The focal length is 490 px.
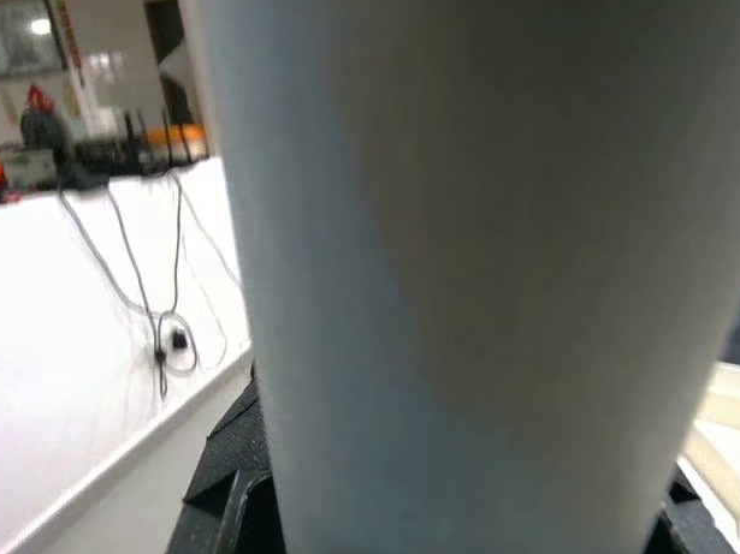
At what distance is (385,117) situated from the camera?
0.04m

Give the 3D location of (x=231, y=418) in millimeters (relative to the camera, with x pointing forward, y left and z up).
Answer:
(81, 23, -24)

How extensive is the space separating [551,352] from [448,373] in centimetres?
1.0

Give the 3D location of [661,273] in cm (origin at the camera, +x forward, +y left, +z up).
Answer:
(4.5, -2.7, 0.0)

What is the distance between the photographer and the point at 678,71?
1.51 inches

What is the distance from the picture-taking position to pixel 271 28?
0.04m

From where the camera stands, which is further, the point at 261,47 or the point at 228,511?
the point at 228,511

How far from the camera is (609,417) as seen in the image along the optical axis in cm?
5.1

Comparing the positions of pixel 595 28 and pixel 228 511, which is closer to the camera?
pixel 595 28

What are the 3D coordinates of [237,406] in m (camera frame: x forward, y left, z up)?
(0.084, 0.023, -0.023)

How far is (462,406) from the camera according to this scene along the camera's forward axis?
50mm

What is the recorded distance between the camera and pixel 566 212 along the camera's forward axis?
1.64 inches

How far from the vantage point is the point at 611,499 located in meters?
0.06

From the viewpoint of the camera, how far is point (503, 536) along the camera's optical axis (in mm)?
57

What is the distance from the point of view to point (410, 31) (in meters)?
0.04

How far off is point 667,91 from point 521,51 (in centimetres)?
1.3

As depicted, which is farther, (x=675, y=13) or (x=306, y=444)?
(x=306, y=444)

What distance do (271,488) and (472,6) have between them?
6.2cm

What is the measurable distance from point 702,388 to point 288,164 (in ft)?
0.17

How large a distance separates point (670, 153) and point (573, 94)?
0.034 feet

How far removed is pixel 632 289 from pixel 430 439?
0.03m
